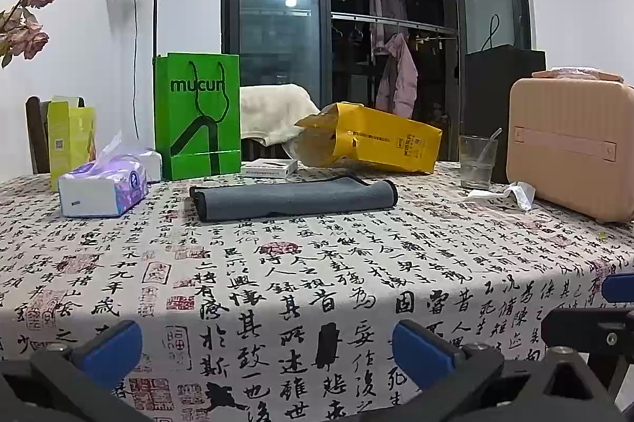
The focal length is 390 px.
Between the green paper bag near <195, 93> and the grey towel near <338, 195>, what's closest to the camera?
grey towel
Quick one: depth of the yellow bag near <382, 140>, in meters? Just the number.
0.796
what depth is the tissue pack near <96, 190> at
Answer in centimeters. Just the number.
51.6
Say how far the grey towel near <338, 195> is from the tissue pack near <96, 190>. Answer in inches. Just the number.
13.5
